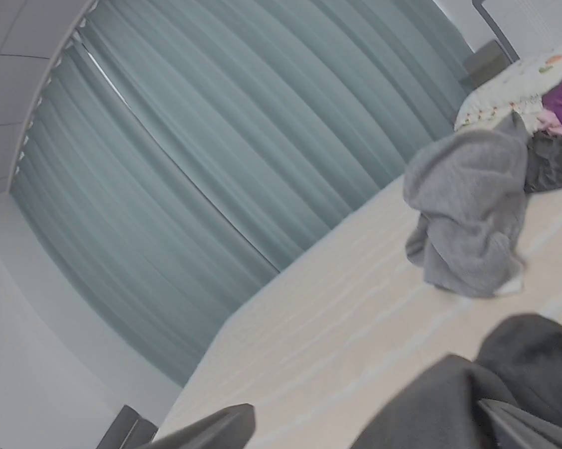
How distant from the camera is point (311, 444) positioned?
0.20 meters

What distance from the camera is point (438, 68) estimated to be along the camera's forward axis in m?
1.18

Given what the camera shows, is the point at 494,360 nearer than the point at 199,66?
Yes

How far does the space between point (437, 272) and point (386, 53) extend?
4.750 feet

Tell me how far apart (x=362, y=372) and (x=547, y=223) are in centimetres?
26.2

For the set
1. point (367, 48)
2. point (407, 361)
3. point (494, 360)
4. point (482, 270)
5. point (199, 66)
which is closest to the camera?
point (494, 360)

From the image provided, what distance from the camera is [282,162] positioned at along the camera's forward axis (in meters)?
1.47

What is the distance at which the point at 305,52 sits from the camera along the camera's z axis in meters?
1.31

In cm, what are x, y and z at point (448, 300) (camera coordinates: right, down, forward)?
(16.8, 7.4, 21.6)

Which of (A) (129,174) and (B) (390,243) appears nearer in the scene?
(B) (390,243)

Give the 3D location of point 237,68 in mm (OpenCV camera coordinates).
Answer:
(-276, -870, 1414)

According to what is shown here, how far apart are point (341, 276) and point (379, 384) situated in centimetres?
34.6

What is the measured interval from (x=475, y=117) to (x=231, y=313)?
1.80m

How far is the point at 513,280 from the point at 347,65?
4.691 feet

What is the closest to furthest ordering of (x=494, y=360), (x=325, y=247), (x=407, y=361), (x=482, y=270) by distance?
(x=494, y=360) → (x=482, y=270) → (x=407, y=361) → (x=325, y=247)

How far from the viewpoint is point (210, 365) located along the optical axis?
84.6cm

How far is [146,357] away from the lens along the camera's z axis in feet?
7.04

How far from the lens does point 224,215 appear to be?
63.97 inches

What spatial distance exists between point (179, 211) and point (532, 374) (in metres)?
1.80

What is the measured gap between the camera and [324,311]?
454mm

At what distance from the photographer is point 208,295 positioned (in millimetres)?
1796

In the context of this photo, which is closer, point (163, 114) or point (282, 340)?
point (282, 340)

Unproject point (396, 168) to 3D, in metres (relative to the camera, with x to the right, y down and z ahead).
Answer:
(0.605, -0.327, 1.316)
